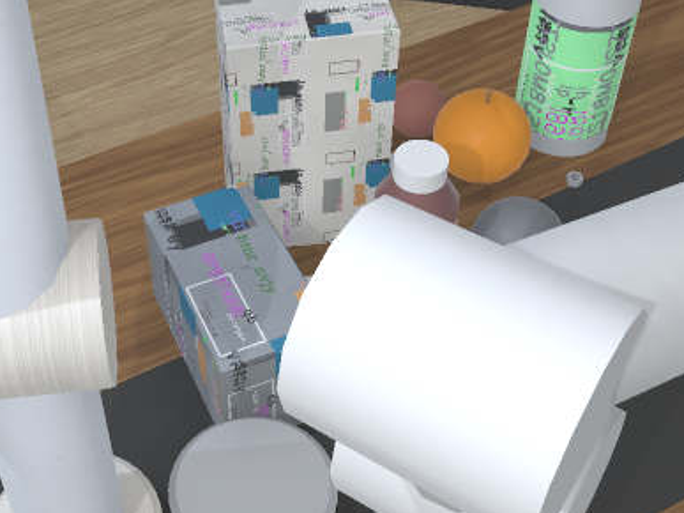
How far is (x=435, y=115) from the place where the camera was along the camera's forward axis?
776mm

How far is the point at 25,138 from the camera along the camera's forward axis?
366 mm

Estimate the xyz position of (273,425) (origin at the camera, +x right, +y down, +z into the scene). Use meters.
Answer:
(-0.036, 0.087, 0.600)

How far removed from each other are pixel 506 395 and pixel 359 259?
0.189ft

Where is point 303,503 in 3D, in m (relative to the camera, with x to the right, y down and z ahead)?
(-0.020, 0.121, 0.571)

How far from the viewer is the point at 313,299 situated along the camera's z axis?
0.340 meters

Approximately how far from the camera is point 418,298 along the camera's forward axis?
0.333m

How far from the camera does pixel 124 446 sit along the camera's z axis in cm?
62.8

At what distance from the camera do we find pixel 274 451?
590 millimetres

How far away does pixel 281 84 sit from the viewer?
2.058 ft

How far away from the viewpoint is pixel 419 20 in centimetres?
216.5

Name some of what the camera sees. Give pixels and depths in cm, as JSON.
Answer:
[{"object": "box", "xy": [308, 94], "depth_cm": 63.7}, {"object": "bottle", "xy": [582, 25], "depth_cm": 71.1}, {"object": "ball", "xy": [418, 108], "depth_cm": 77.1}, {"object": "can", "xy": [253, 505], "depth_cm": 56.9}]
